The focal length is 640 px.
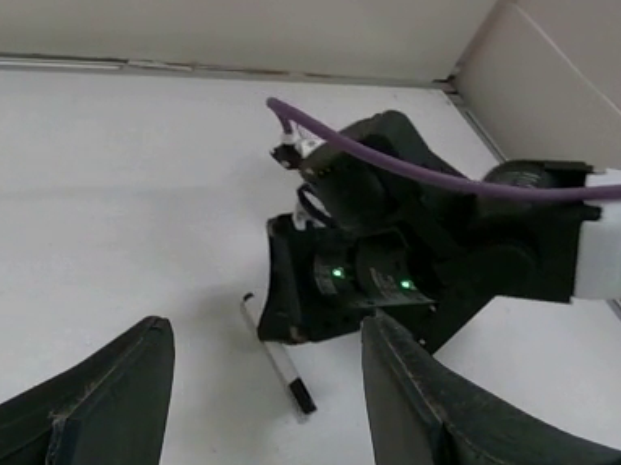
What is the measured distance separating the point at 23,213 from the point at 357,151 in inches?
13.14

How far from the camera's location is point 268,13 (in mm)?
798

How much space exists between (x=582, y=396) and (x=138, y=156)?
1.763 ft

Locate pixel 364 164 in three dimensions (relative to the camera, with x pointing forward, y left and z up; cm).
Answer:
(37.4, -3.1, 3.9)

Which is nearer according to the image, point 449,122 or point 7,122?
point 7,122

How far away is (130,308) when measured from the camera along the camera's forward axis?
0.53 meters

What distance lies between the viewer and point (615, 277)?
0.34 meters

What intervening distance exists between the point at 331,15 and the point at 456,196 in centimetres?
55.1

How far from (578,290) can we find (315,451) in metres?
0.26

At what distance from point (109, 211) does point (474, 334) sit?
395 millimetres

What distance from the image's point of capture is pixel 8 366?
1.482 feet

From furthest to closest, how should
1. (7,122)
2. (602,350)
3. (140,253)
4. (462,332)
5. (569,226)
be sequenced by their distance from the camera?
(602,350), (462,332), (7,122), (140,253), (569,226)

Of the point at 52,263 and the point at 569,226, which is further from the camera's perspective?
the point at 52,263

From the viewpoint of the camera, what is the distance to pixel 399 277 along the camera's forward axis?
398 millimetres

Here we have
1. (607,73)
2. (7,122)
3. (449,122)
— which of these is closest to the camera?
(7,122)

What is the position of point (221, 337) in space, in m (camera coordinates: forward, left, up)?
(0.545, 0.077, -0.091)

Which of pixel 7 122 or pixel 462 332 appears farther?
pixel 462 332

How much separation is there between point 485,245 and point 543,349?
410 millimetres

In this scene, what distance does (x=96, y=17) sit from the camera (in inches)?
27.31

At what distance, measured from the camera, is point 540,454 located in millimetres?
67

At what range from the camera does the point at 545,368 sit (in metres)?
0.69

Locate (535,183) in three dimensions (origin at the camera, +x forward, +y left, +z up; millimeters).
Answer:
(363, -127, 27)

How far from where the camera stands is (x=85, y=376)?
4.05 inches
